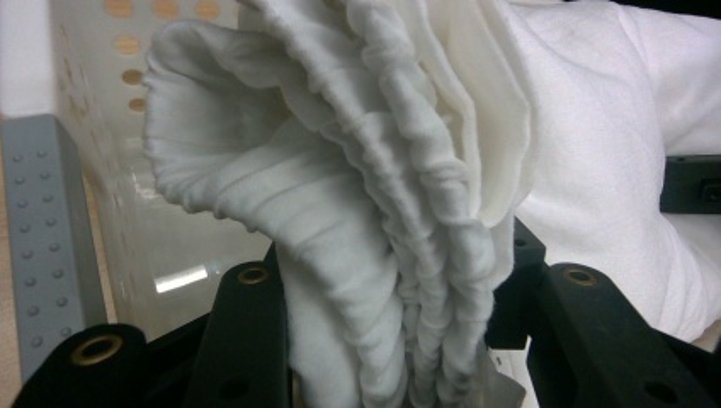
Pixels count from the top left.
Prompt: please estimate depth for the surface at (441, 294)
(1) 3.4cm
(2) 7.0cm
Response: 2

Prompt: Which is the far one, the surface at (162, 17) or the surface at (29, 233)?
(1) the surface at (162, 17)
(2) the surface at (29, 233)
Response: 1

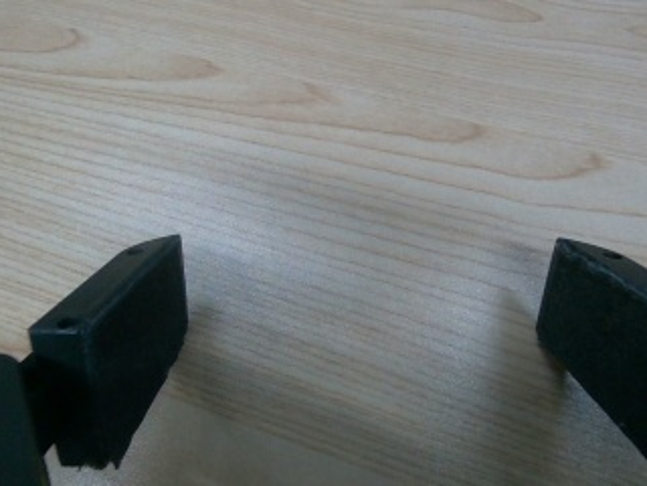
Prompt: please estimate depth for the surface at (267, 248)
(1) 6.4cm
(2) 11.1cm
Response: 2

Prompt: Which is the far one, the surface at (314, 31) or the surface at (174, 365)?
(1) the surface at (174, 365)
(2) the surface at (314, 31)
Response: 2

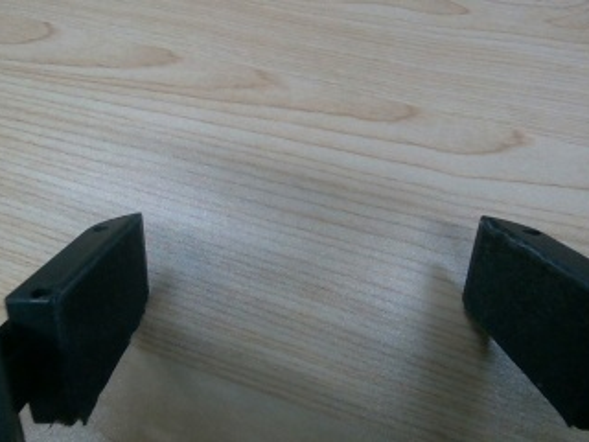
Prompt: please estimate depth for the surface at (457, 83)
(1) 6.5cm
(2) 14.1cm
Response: 2

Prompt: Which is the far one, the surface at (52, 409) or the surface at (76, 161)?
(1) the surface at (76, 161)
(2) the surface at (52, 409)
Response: 1

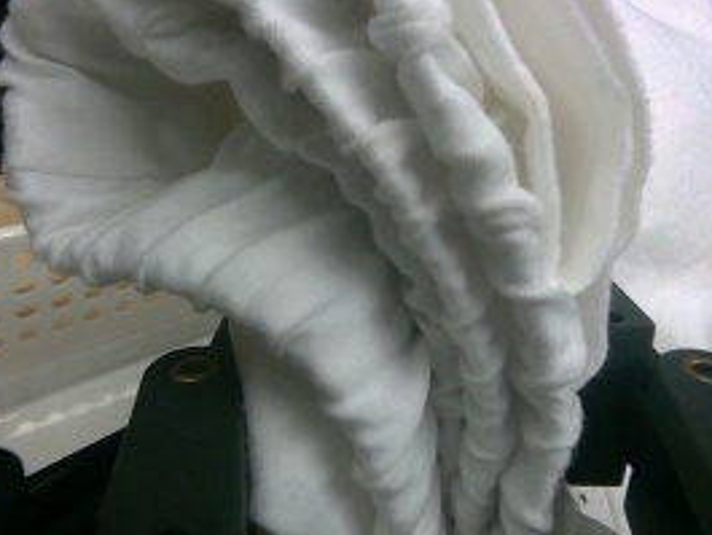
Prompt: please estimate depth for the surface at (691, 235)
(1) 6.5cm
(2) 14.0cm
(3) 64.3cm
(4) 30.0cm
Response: 2

